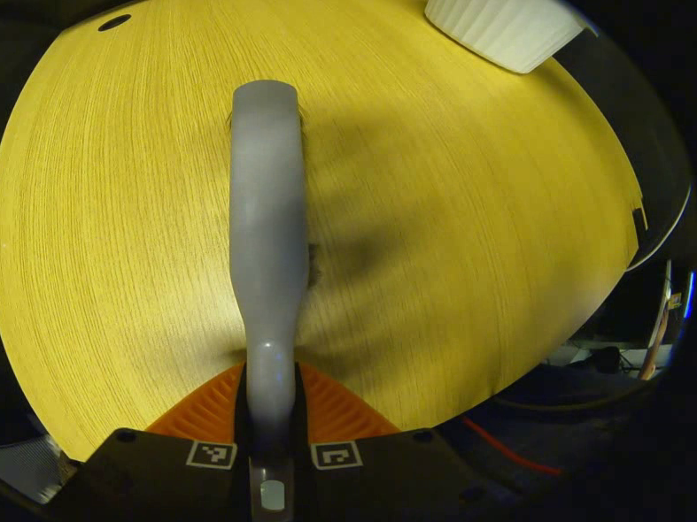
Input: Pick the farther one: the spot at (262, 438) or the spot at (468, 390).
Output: spot at (468, 390)
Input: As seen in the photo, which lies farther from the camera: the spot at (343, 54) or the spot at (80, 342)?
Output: spot at (343, 54)
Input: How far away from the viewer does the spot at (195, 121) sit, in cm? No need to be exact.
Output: 14
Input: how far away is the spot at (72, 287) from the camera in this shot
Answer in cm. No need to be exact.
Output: 11
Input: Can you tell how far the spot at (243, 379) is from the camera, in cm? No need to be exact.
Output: 11
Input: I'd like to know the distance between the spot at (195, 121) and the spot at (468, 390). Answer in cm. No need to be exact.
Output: 29
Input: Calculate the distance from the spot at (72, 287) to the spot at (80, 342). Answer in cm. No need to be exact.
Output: 4
